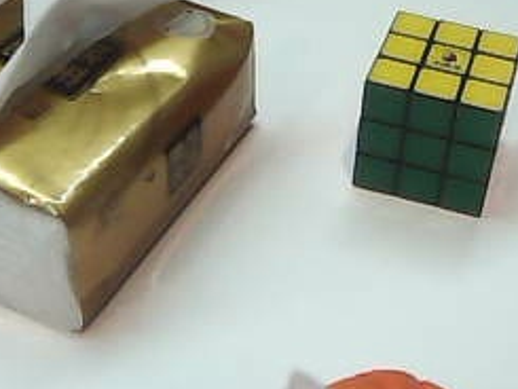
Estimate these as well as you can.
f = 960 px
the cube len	0.079 m.
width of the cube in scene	0.055 m.
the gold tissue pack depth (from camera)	0.313 m.
